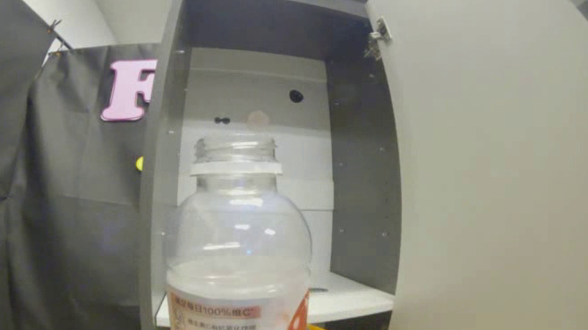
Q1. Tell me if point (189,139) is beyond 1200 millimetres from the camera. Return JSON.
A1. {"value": false}

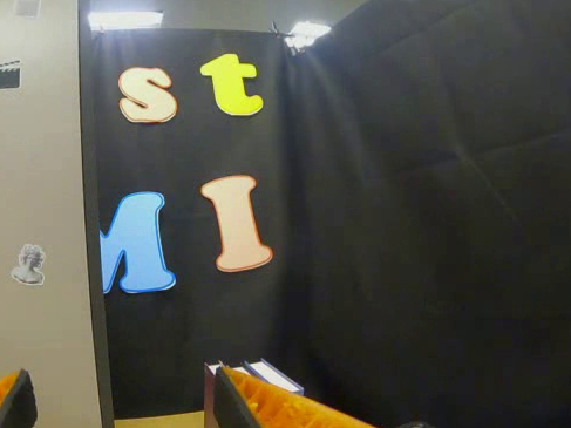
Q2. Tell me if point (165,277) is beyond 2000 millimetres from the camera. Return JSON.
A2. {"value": false}

